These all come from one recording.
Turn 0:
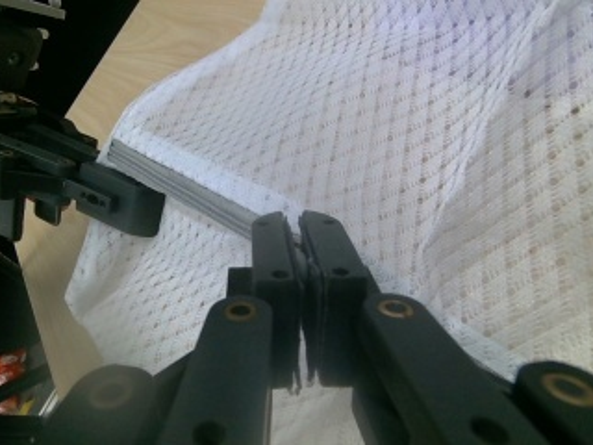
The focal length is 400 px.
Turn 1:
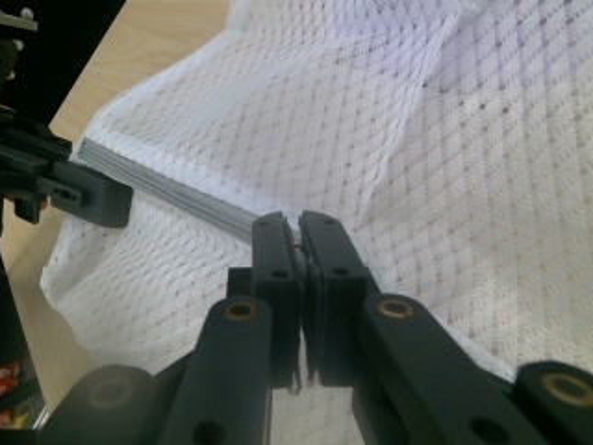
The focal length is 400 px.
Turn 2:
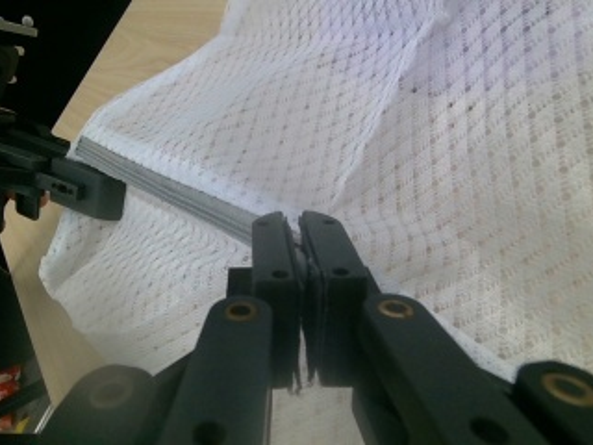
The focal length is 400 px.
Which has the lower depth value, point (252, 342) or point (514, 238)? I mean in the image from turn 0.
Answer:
Point (252, 342) is closest.
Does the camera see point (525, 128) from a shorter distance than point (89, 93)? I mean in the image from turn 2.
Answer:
yes
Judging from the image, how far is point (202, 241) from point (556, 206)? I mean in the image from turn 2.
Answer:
Just about 118mm.
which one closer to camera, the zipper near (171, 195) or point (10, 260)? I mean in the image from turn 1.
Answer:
The zipper near (171, 195) is closer to the camera.
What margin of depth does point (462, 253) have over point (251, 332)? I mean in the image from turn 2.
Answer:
I'd say 74mm.
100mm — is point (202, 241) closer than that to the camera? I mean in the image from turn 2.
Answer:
no
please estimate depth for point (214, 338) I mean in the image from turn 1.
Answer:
It's about 59mm away.
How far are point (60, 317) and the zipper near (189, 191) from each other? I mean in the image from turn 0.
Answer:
Best guess: 205mm.
